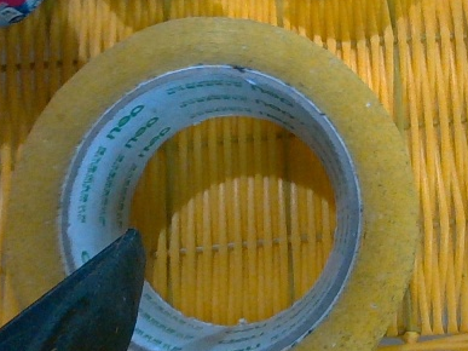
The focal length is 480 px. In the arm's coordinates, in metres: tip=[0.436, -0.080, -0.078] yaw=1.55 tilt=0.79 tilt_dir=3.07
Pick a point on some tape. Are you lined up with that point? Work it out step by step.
Tape: pixel (387, 216)
Where the gripper would land if lowered vertically: (298, 260)
Gap right in the picture ≈ 0.019 m
Gap up in the picture ≈ 0.010 m
Picture right, in the arm's axes = (cos(yaw), sin(yaw)) = (cos(1.55), sin(1.55)) = (0.021, 1.000)
Picture up, in the arm's axes = (-sin(yaw), cos(yaw)) = (-1.000, 0.021)
Move = gap right * picture right + gap up * picture up = 0.019 * (0.021, 1.000) + 0.010 * (-1.000, 0.021) = (-0.010, 0.019) m
Target = tip + move = (0.436, -0.080) + (-0.010, 0.019) = (0.426, -0.061) m
Distance to move = sqrt((-0.010)^2 + 0.019^2) = 0.021 m
Lined up (within 0.02 m)? 0.021 >= 0.02, so no
